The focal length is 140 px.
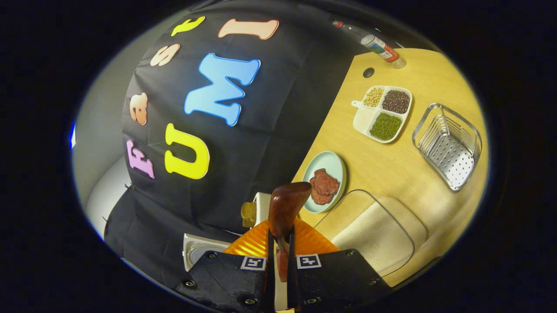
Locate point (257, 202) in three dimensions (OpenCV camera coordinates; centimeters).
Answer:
(-7.7, 17.9, 47.7)

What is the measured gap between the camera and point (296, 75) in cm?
46.9

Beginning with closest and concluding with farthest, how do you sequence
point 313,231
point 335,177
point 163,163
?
point 313,231 → point 335,177 → point 163,163

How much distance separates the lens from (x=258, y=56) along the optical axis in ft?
1.377

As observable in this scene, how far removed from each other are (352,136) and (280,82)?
0.361 meters

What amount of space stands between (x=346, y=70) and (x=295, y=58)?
0.761 feet

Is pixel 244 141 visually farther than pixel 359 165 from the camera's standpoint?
Yes

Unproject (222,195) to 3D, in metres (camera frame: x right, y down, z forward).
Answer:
(-0.318, 0.234, 0.720)

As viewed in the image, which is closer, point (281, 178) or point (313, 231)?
point (313, 231)

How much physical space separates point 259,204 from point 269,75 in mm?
559

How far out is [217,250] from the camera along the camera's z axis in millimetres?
336

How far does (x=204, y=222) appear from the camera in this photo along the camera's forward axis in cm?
79.1

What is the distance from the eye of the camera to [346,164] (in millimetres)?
366

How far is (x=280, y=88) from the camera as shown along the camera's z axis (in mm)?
499

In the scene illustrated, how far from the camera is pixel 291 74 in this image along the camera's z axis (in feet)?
1.533

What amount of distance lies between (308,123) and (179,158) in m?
0.694

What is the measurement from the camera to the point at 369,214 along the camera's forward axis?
0.225 m

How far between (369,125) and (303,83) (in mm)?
338

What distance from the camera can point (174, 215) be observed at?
2.557ft

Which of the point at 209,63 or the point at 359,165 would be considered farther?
the point at 209,63

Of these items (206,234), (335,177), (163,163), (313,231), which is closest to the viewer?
(313,231)

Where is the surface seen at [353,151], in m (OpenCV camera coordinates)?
(0.208, -0.024, 0.350)

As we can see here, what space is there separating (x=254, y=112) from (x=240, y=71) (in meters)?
0.218
